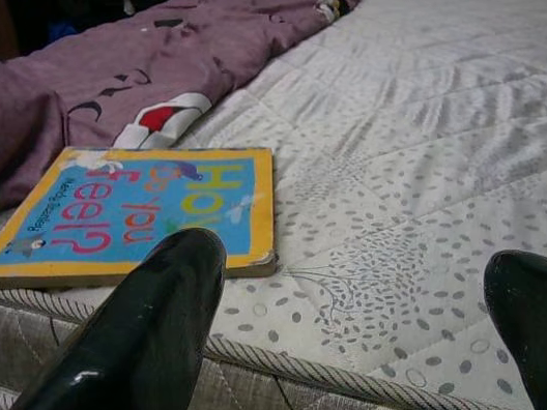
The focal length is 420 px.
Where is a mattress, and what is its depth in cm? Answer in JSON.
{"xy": [458, 123], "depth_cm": 46.3}
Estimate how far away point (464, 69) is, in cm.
61.2
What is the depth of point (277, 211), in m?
0.346
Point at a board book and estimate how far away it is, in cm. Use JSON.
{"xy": [104, 205], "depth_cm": 33.0}
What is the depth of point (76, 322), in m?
0.251
